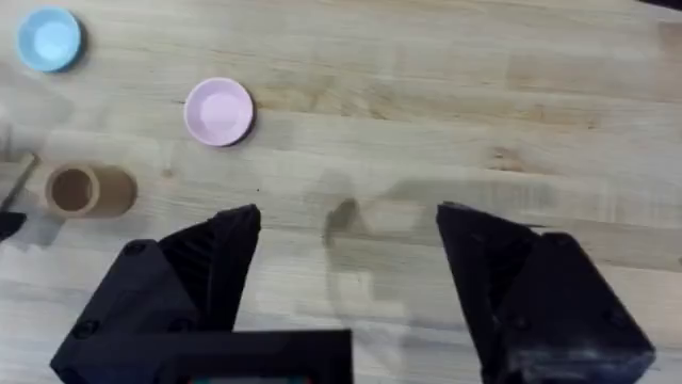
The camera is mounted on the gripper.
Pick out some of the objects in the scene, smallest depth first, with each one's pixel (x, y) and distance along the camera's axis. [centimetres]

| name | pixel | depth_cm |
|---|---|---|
| brown cardboard tube | [70, 190] | 41.8 |
| pink plate | [220, 111] | 45.0 |
| blue plate | [49, 38] | 46.9 |

